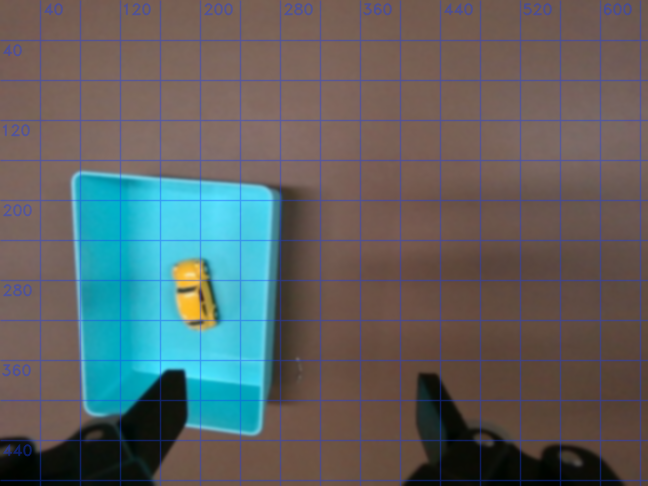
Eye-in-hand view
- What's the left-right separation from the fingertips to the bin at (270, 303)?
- For the bin at (270, 303): 2.6 inches to the left.
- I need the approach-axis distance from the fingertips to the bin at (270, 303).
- 14.4 inches in the pointing direction.
